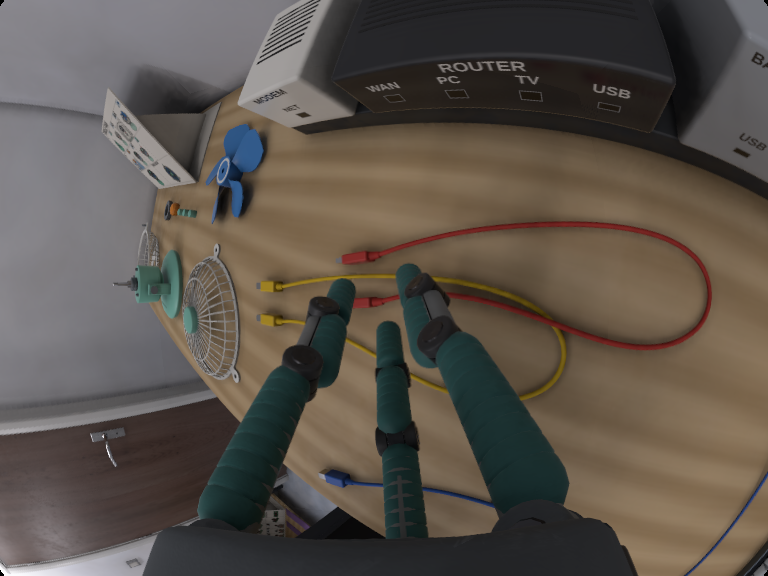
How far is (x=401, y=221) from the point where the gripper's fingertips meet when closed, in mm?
103

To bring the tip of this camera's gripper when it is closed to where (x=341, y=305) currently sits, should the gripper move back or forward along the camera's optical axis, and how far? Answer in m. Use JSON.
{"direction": "back", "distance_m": 0.026}

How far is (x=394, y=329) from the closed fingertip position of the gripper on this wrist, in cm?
1.8

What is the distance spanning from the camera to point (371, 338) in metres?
0.259

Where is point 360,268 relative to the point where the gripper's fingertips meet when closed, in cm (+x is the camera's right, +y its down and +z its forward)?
(-2.0, -3.0, 9.8)

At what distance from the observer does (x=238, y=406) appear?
1.322ft

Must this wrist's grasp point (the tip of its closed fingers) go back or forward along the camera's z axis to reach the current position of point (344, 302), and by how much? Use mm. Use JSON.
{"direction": "back", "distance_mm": 22}

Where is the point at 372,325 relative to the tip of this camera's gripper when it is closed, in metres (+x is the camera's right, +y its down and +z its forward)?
(-0.008, 0.022, 0.092)

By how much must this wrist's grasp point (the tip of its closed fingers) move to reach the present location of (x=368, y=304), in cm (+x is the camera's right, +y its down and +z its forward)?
(-1.1, 0.2, 7.5)

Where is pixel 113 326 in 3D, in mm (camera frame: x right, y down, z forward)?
(-975, 139, 703)

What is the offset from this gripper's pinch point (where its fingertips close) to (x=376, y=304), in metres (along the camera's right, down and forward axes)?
(-0.004, 0.002, 0.076)

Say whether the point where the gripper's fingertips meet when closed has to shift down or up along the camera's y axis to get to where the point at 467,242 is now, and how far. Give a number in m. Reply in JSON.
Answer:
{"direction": "up", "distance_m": 0.047}

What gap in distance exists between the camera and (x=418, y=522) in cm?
7.9

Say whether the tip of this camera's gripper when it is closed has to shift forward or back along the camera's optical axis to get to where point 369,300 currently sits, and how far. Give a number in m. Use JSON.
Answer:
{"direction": "forward", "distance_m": 0.075}

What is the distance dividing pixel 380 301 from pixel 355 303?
0.023 meters

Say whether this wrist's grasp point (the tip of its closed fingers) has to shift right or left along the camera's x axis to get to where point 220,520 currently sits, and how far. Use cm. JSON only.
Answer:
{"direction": "left", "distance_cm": 3.2}

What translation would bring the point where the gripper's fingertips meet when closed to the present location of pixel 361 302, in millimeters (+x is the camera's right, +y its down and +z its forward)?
(-17, 0, 78)

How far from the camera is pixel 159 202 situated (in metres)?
0.706
